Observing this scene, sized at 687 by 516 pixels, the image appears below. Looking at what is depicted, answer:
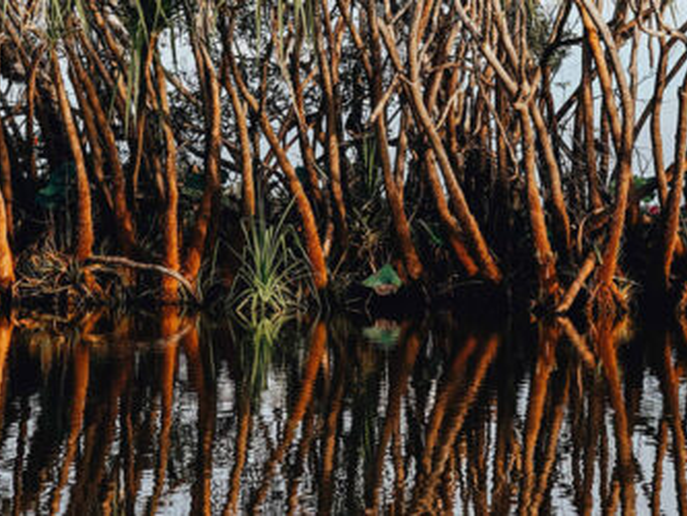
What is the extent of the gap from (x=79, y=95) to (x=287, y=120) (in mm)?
1218

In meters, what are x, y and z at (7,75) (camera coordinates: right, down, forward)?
(-2.11, -1.15, 12.16)

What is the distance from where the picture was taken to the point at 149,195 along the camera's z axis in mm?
12249

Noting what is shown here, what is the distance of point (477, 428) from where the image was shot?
17.7 ft

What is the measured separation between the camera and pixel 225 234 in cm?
1254

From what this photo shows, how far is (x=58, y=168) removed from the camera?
12359 millimetres

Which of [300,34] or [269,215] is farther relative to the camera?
[269,215]

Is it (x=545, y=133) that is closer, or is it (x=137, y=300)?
(x=545, y=133)

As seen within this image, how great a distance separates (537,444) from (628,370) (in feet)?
7.59

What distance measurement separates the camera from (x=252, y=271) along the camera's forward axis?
11960mm

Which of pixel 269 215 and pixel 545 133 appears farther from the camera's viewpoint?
pixel 269 215

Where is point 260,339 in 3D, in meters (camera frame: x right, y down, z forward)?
(-0.39, 0.39, 9.15)

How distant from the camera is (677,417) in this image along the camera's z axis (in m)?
5.60

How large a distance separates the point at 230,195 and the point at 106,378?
571cm

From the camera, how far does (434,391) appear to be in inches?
255

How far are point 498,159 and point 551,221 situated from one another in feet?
1.62

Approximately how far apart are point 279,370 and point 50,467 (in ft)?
9.15

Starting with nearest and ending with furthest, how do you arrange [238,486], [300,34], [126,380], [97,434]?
[238,486]
[97,434]
[126,380]
[300,34]

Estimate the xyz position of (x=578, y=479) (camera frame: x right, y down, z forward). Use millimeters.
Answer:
(547, 516, 4392)

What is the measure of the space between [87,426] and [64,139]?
6.98m

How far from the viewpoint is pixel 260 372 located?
23.8 ft

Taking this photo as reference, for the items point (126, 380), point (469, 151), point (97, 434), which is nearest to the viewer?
point (97, 434)

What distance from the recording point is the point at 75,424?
5.46m
